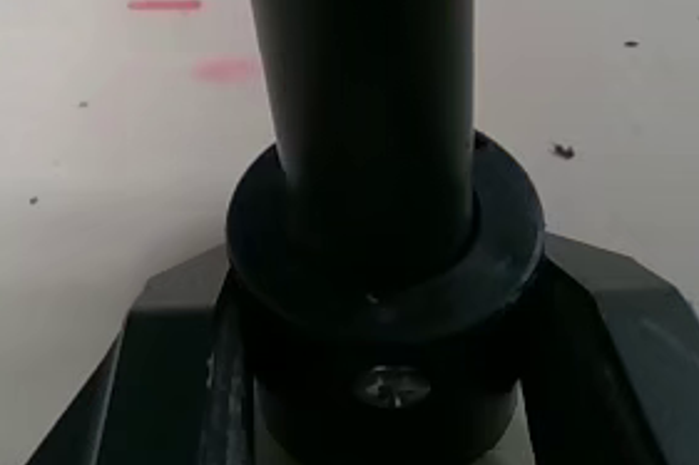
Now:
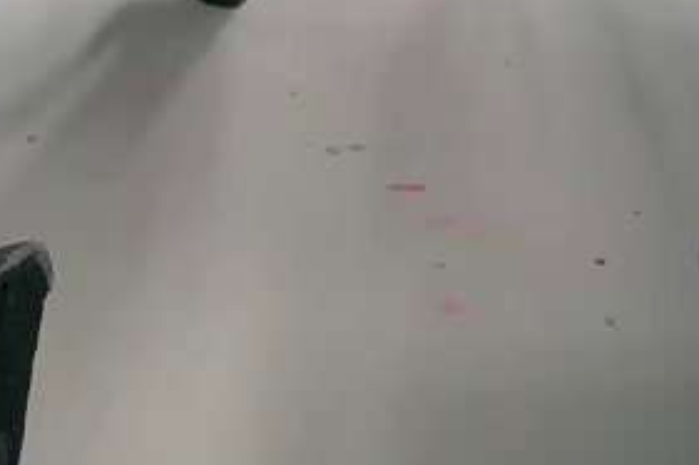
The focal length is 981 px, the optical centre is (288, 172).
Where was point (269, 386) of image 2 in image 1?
out of view
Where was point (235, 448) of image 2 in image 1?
out of view
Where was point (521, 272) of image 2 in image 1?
hidden
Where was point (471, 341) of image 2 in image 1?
hidden
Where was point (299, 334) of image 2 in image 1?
out of view
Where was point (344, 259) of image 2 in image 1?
[3, 158]
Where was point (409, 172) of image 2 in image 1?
out of view
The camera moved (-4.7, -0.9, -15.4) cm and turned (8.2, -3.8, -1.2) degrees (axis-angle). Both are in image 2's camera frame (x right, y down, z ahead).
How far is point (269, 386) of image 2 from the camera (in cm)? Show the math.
Match in image 1: out of view, so can't triangulate
Depth by eye ≈ 25.3 cm
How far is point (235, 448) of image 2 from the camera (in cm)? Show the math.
Match in image 1: out of view, so can't triangulate
Depth by eye ≈ 23.7 cm
